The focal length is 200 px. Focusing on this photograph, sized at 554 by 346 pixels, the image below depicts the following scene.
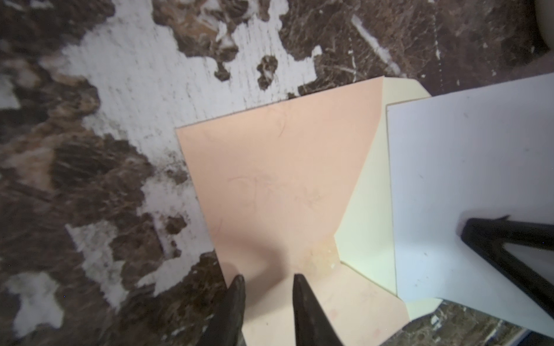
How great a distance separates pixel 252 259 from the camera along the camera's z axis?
9.7cm

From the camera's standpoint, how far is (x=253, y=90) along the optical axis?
88 millimetres

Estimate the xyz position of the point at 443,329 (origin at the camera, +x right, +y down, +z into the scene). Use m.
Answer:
(0.135, 0.119, 0.167)

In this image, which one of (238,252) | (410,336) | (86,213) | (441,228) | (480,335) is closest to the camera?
(86,213)

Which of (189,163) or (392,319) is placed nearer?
(189,163)

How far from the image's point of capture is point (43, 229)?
2.63 inches

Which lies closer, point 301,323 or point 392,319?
point 301,323

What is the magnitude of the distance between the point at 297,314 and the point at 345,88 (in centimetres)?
10.3

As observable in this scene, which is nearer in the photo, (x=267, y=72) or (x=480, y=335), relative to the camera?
(x=267, y=72)

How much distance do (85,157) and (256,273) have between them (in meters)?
0.085

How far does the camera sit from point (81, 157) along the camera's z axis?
0.225 feet

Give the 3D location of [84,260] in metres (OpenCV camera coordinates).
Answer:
(-0.074, 0.031, 0.072)

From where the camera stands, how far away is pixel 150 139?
0.076 meters

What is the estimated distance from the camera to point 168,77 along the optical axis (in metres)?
0.076

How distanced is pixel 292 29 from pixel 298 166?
60 millimetres

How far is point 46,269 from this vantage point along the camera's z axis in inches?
2.70

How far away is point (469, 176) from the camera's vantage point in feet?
0.381

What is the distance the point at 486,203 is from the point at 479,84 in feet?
0.277

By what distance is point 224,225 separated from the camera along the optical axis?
0.091 meters

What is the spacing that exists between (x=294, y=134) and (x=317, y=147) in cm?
1.5

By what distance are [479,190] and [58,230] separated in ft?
0.652

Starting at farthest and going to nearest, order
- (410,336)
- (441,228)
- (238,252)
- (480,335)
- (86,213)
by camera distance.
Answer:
(480,335)
(410,336)
(441,228)
(238,252)
(86,213)

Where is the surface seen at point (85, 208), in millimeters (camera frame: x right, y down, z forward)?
(-72, 12, 71)
